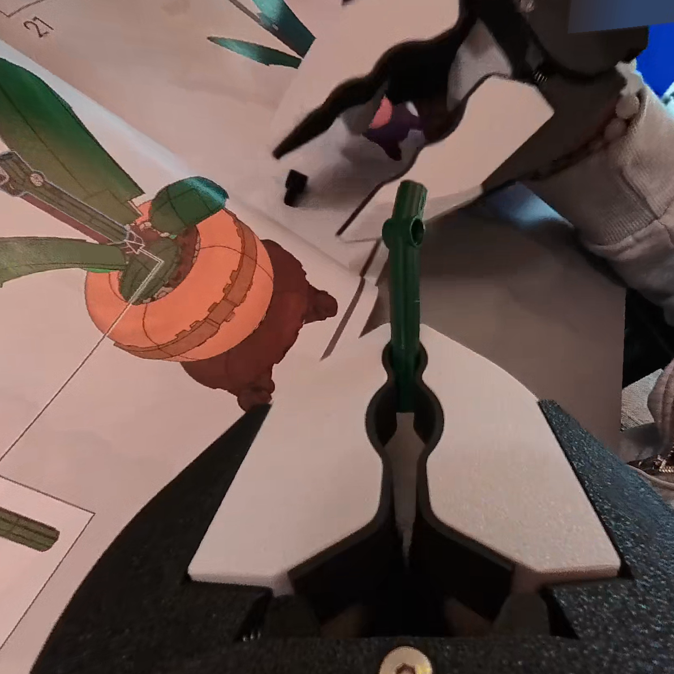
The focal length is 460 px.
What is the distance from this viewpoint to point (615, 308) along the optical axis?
0.925 ft

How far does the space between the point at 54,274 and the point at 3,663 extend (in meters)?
0.098

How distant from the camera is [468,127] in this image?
0.548ft

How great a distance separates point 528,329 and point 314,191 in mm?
130

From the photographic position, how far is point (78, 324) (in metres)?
0.146

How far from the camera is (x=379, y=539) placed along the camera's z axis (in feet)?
0.224

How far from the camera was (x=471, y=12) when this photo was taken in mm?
182

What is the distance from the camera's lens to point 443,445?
8.2 cm

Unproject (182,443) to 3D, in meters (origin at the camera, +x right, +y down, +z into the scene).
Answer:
(-0.044, 0.032, 0.142)

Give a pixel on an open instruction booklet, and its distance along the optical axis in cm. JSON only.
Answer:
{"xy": [56, 346], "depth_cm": 14.2}

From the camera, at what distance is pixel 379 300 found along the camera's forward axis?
0.200 m

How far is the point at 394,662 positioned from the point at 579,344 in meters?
0.244

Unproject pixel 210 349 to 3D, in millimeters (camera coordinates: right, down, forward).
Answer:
(-39, 5, 156)

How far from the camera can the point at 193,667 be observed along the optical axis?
0.052 metres

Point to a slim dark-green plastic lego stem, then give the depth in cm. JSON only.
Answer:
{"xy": [402, 282], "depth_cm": 10.8}

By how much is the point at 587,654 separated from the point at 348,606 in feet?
0.125
